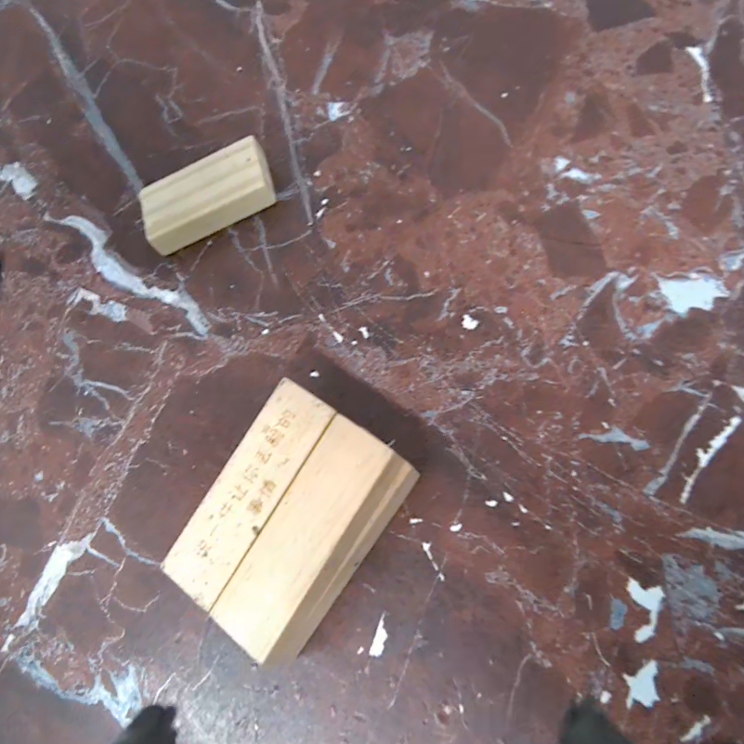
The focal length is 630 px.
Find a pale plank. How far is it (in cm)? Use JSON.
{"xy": [205, 192], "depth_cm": 28.6}
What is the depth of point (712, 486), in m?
0.203
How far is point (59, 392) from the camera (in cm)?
29.2
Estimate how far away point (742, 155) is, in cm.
23.5
